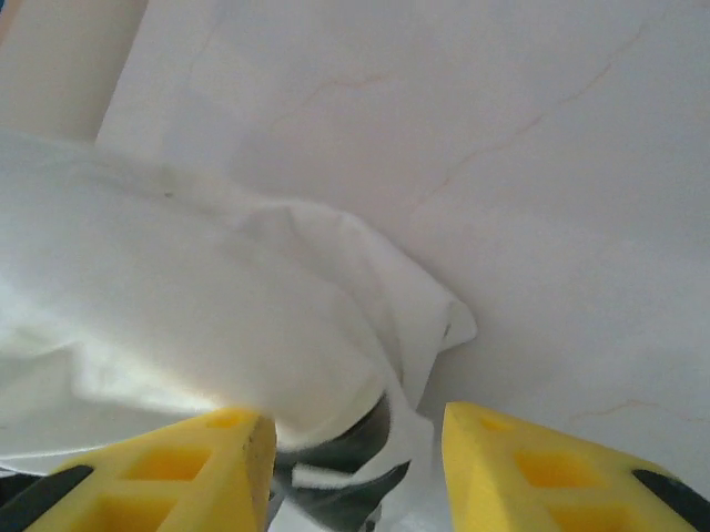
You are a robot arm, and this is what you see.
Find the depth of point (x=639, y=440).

20.3 cm.

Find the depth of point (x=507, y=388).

23.9 cm.

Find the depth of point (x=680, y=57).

22.5 cm.

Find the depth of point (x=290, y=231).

33.6 cm.

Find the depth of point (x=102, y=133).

60.8 cm.

